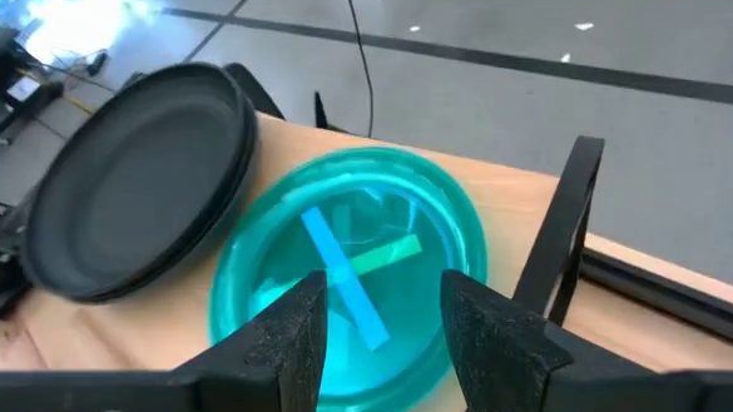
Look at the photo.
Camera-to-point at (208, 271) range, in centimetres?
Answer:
The camera is 26.2 cm from the point at (208, 271).
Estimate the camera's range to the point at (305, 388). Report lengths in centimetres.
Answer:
Its depth is about 7.3 cm.
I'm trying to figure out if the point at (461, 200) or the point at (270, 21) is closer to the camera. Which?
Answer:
The point at (461, 200), by the look of it.
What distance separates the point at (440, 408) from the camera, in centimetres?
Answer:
Roughly 17.3 cm.
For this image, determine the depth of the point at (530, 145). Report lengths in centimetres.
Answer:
I'd estimate 143.0 cm.
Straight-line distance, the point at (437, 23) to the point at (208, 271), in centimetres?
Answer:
Just about 198.5 cm.
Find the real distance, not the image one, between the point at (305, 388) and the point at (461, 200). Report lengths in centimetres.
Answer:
Just about 15.2 cm.
